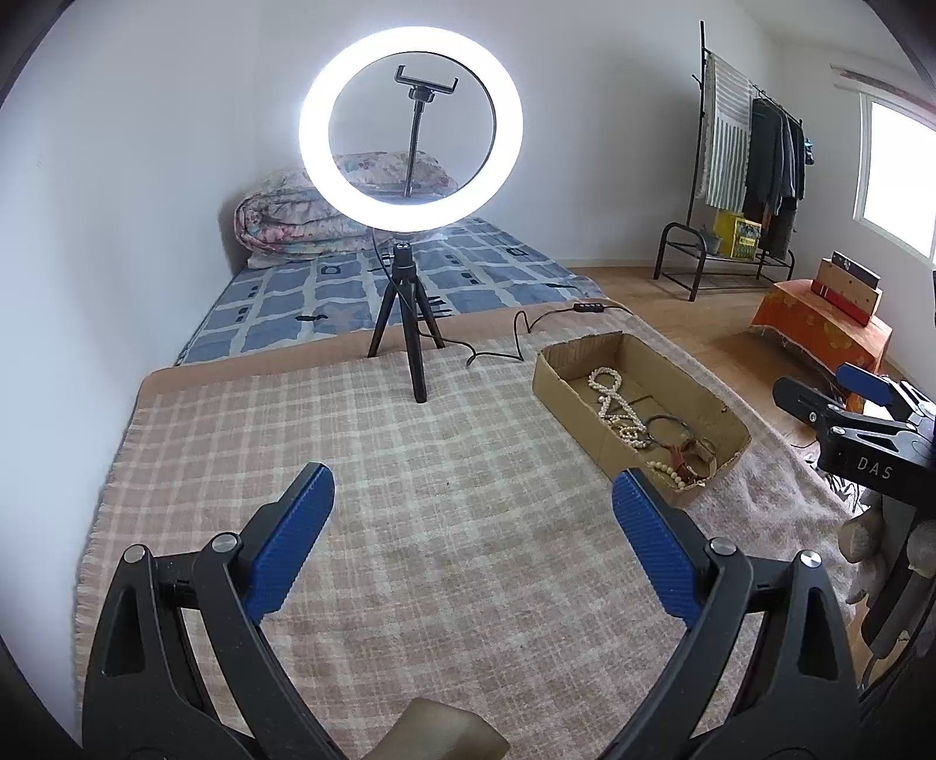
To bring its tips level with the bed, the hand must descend 8 inches.
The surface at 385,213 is 9 inches above the bed.
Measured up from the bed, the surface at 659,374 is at 2 inches.
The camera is 12 inches above the bed.
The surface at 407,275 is 6 inches above the bed.
